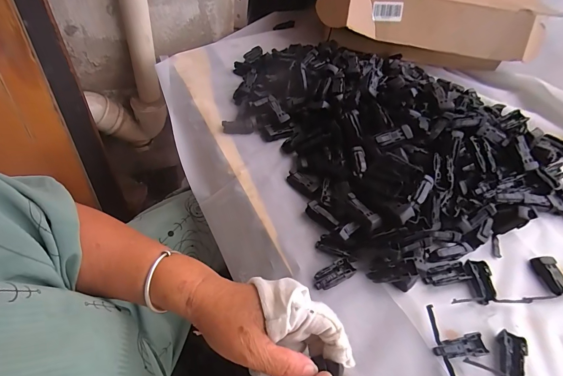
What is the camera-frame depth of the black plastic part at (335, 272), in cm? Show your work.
Edges: (313, 286), (351, 263)
Real size parallel to the image plane: about 4.9 cm
Size in the image = sqrt((351 - 313)^2 + (286 - 263)^2) = 44 px
Focal length: about 330 px
Depth = focal length * real size / size in the image = 330 * 4.9 / 44 = 36.8 cm
